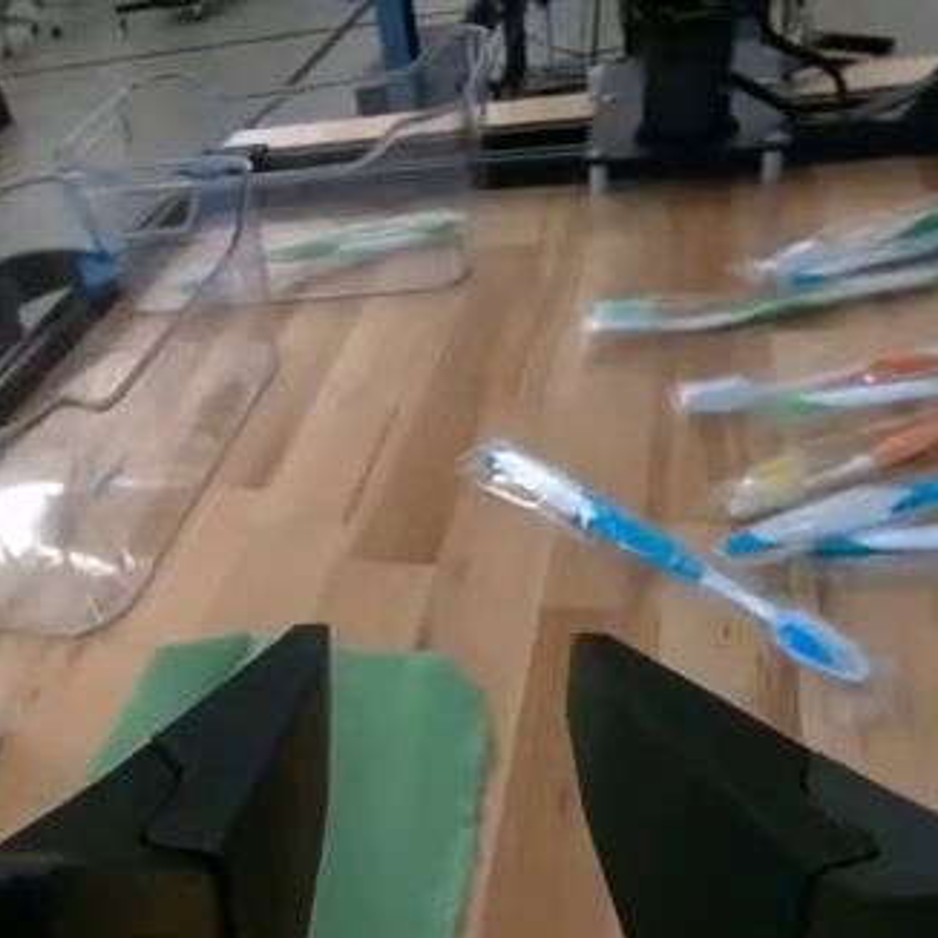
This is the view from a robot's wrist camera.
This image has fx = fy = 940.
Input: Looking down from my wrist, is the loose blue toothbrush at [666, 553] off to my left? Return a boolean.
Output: false
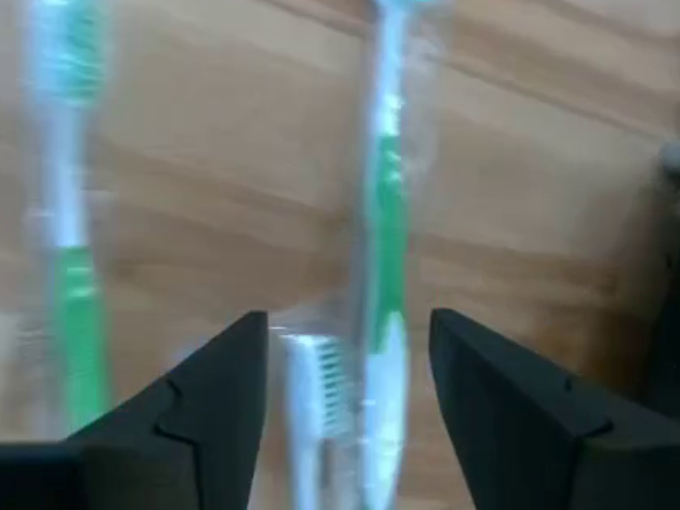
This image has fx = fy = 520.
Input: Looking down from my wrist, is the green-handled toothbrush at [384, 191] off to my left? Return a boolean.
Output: false
